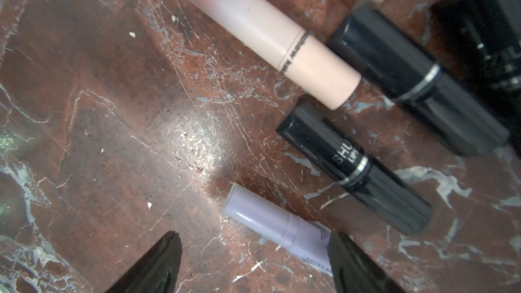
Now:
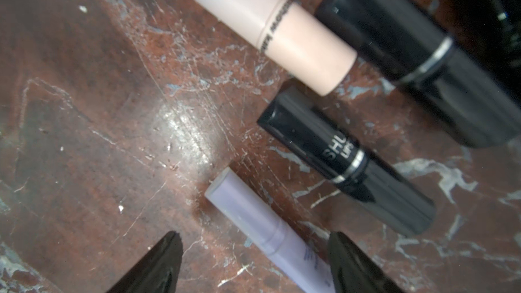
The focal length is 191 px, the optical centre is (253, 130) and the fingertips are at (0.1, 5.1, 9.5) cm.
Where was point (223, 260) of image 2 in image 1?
[239, 256]
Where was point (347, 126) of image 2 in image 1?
[354, 136]
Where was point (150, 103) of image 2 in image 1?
[183, 112]
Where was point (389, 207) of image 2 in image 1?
[391, 208]
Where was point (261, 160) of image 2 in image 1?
[277, 165]
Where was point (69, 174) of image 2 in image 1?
[106, 173]
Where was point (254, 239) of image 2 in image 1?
[268, 237]
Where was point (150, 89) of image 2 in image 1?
[183, 100]
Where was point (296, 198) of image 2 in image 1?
[307, 199]
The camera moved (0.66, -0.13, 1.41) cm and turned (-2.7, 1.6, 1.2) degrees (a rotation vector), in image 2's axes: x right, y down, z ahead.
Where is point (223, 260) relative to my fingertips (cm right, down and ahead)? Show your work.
Match in image 1: (239, 256)
Lens distortion: small
Without the rotation = (239, 256) rotated by (2.7, -1.6, -1.2) degrees = (237, 244)
Shift in y = 244 - 260 = -16 px
Pixels from centre = 244 - 130 = 114 px
Depth = (focal length * move down - pixels from centre * move ahead) / shift = (191 * (-0.13) - 114 * 1.41) / (-16) = (-24.83 - 160.74) / (-16) = -185.57 / (-16) = 11.6 cm
Right of the camera: about -1.8 cm
Down from the camera: about 7.4 cm
From the fingertips = (right, down, depth) - fingertips = (-1.8, 7.4, 11.6) - (0.1, 5.1, 9.5) = (-1.9, 2.3, 2.1) cm
If I closed now, would that point be between the fingertips? no
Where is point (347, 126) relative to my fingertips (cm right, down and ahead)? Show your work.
Match in image 1: (354, 136)
Lens distortion: small
Without the rotation = (354, 136) rotated by (2.7, -1.6, -1.2) degrees = (347, 125)
Shift in y = 125 - 126 = -1 px, too small to triangulate
Depth by eye: about 8.7 cm
Right of the camera = (x - centre x) * depth / focal length = (347 - 253) * 8.7 / 191 = 4.3 cm
Down from the camera = (y - centre y) * depth / focal length = (126 - 130) * 8.7 / 191 = -0.2 cm
From the fingertips = (right, down, depth) - fingertips = (4.3, -0.2, 8.7) - (0.1, 5.1, 9.5) = (4.2, -5.3, -0.8) cm
If I closed now, would that point be between the fingertips? no
